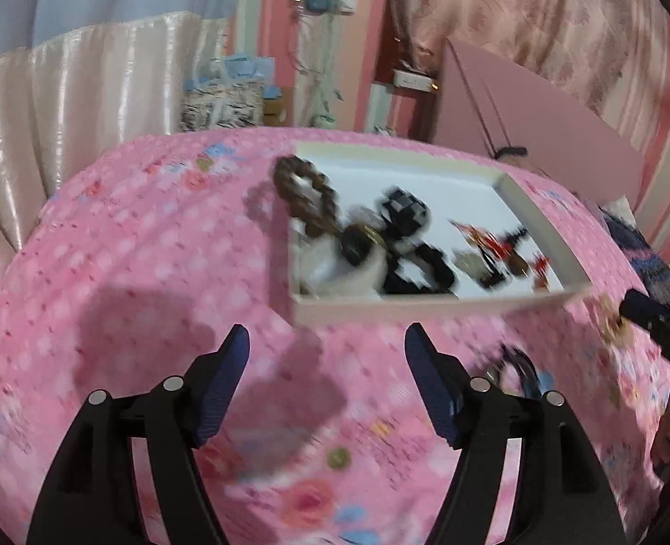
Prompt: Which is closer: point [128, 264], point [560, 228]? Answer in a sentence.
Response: Between point [560, 228] and point [128, 264], the nearer to the camera turns out to be point [128, 264].

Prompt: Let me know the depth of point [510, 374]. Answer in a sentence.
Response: Seen from the camera, point [510, 374] lies at a depth of 7.0 inches.

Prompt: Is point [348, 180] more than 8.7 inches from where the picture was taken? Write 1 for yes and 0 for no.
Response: 1

